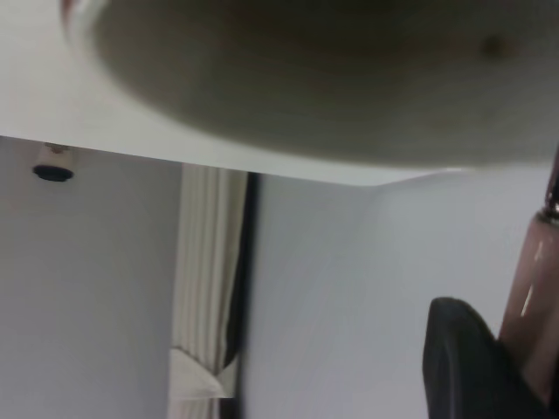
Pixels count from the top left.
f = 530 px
Depth of the surface at (x=479, y=210) from the viewer? Reply in plain English.
The estimated depth of the surface at (x=479, y=210) from the camera is 1.7 ft.

Depth of the surface at (x=443, y=220) from the viewer? Reply in plain English.
The estimated depth of the surface at (x=443, y=220) from the camera is 1.9 ft.

Depth of the surface at (x=91, y=369) from the viewer? Reply in plain English.
The estimated depth of the surface at (x=91, y=369) from the camera is 4.3 ft.

Depth of the surface at (x=107, y=126) from the viewer? Reply in plain English.
The estimated depth of the surface at (x=107, y=126) from the camera is 1.6 ft.

Depth of the surface at (x=86, y=256) from the viewer? Reply in plain English.
The estimated depth of the surface at (x=86, y=256) from the camera is 4.4 ft.

Depth of the surface at (x=175, y=389) from the viewer? Reply in plain English.
The estimated depth of the surface at (x=175, y=389) from the camera is 4.0 ft.

Measure how far the surface at (x=175, y=389) and the surface at (x=72, y=168) are from each other. Reply in plain English.
The 3D distance between the surface at (x=175, y=389) and the surface at (x=72, y=168) comes to 2.0 ft.

